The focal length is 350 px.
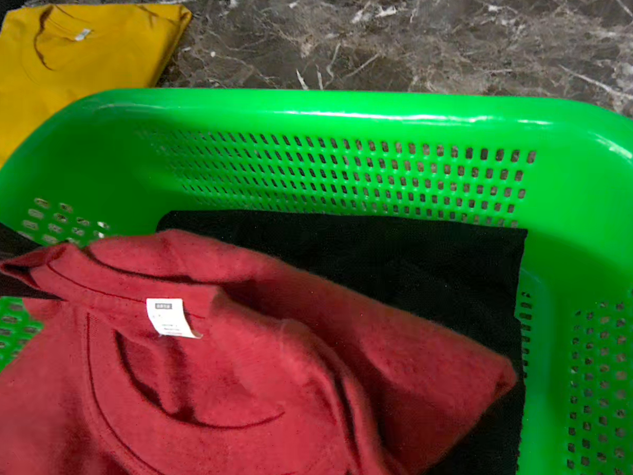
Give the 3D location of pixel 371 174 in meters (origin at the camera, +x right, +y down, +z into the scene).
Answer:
(0.032, -0.032, 0.200)

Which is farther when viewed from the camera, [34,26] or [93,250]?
[34,26]

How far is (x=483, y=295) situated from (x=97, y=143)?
0.24 metres

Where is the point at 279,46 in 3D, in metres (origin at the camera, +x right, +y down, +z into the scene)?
(-0.032, -0.177, 0.379)

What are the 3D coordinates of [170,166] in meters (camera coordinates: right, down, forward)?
(-0.091, -0.042, 0.254)

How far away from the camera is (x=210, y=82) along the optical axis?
39.6cm

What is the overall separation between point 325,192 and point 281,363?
0.13 metres

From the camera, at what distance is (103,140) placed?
0.785ft

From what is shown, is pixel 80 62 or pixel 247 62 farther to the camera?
pixel 80 62

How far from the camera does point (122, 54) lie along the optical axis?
1.407ft

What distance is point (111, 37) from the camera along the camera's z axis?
0.45 metres

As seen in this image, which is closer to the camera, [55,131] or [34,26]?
[55,131]

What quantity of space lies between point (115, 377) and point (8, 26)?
520mm

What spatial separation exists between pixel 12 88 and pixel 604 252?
582 millimetres

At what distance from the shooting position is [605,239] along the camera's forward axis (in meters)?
0.14

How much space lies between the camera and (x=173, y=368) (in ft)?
0.53

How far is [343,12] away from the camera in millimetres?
366

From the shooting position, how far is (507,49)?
28.3 cm

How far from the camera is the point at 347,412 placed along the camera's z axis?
0.09 meters

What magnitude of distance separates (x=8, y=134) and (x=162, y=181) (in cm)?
26.5

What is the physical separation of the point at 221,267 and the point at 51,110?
37.5cm

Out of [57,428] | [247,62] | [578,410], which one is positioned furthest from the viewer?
[247,62]

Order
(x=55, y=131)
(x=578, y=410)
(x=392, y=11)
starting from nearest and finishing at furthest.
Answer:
(x=578, y=410) → (x=55, y=131) → (x=392, y=11)
